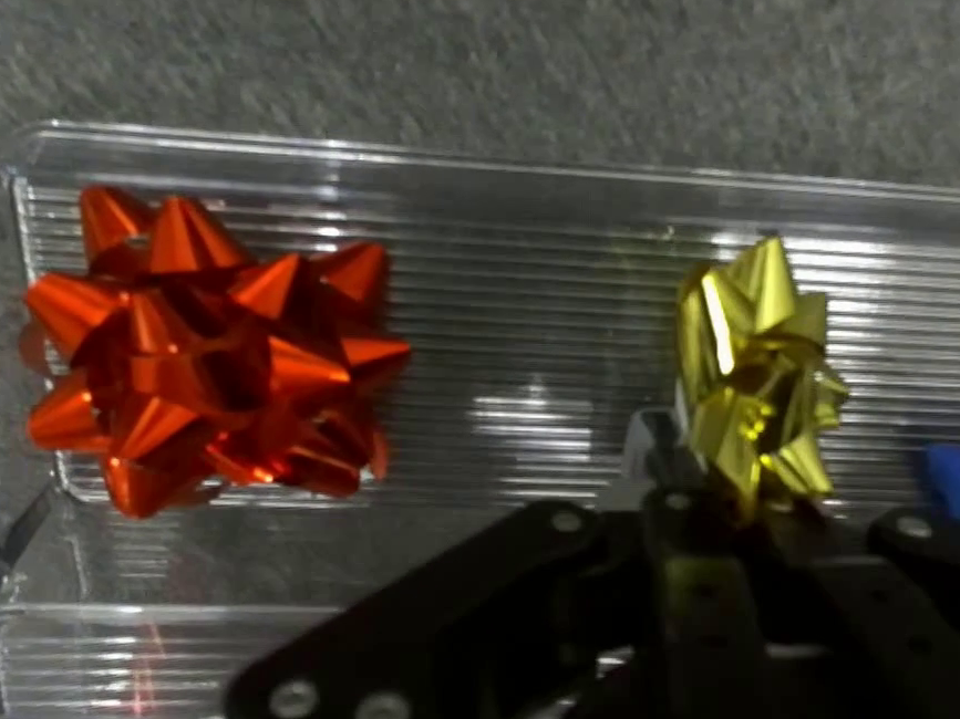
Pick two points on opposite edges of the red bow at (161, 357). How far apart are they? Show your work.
Physical span ≈ 6.6 cm
Endpoints: (25, 328), (378, 404)
Apparent span = √((378 − 25)² + (404 − 328)²) = 361 px
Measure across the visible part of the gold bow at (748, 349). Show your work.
Physical span ≈ 4.2 cm
Endpoints: (727, 263), (785, 499)
Apparent span = √((785 − 727)² + (499 − 263)²) = 243 px
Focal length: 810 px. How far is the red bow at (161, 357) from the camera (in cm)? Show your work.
Depth = focal length × physical span ÷ apparent span = 810 × 6.6 ÷ 361 = 14.8 cm
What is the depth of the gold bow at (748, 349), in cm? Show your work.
Depth = focal length × physical span ÷ apparent span = 810 × 4.2 ÷ 243 = 14.0 cm
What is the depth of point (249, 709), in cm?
8.2
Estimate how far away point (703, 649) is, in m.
0.087
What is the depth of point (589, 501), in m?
0.191
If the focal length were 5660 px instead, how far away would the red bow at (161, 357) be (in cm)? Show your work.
Depth = focal length × physical span ÷ apparent span = 5660 × 6.6 ÷ 361 = 103.5 cm
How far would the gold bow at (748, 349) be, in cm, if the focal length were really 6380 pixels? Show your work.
Depth = focal length × physical span ÷ apparent span = 6380 × 4.2 ÷ 243 = 110.3 cm
